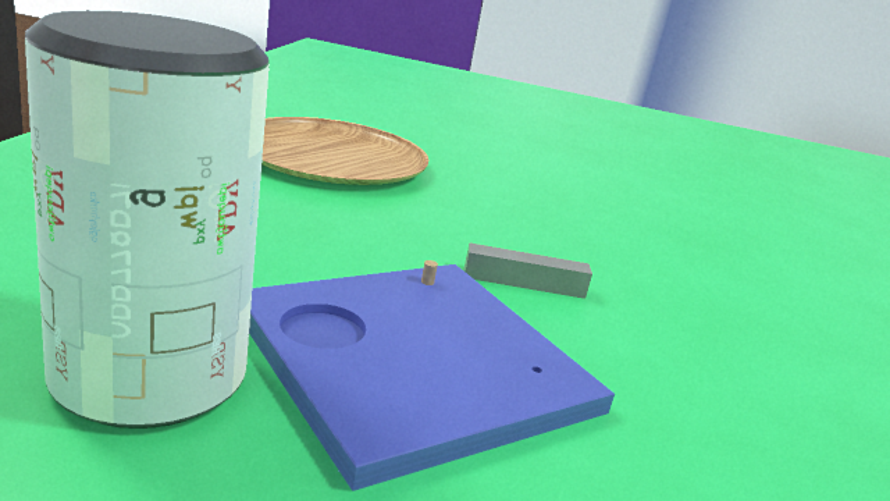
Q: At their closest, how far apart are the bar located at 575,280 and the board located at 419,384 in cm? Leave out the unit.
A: 0.9
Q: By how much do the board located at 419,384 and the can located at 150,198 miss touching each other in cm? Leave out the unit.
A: 0.9
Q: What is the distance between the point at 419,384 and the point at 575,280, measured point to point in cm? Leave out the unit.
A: 14.0
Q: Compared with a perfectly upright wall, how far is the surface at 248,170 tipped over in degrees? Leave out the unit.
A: 0
